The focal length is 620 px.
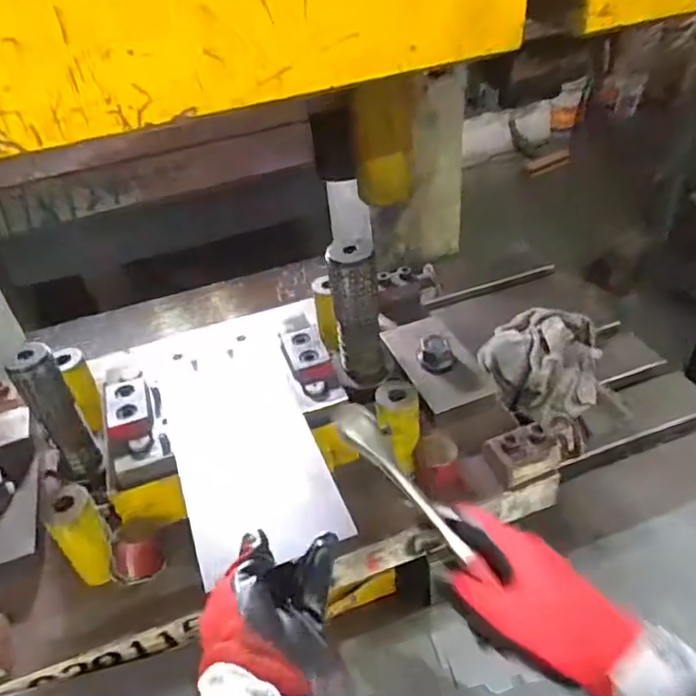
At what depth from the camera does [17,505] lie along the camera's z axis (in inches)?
24.08

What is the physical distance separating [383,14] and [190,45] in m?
0.056

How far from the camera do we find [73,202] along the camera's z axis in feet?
1.316

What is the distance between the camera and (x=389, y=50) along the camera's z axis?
0.184 metres

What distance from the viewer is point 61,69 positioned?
0.158 metres

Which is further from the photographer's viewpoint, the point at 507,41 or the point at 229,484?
the point at 229,484

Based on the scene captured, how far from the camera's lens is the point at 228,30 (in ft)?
0.542

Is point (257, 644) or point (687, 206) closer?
point (257, 644)

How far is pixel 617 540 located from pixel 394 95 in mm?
510

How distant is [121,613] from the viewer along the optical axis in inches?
22.00

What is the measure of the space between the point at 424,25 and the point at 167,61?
2.99 inches

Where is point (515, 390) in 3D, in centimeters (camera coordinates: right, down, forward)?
(22.7, 5.7, 83.9)

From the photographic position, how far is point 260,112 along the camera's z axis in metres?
0.411

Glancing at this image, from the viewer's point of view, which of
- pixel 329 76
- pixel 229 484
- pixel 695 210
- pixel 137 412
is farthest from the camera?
pixel 695 210

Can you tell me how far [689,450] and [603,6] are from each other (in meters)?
0.660

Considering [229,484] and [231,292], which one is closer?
[229,484]

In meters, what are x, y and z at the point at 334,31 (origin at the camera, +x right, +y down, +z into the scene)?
(-0.004, -0.090, 0.176)

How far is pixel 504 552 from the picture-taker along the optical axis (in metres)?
0.389

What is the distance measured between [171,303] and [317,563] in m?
1.191

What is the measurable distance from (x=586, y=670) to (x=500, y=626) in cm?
5.1

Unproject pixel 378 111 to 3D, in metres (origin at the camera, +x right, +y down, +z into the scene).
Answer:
(0.019, -0.149, 0.390)

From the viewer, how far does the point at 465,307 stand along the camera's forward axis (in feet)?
3.211

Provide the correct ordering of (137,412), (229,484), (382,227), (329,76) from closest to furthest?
(329,76) → (229,484) → (137,412) → (382,227)
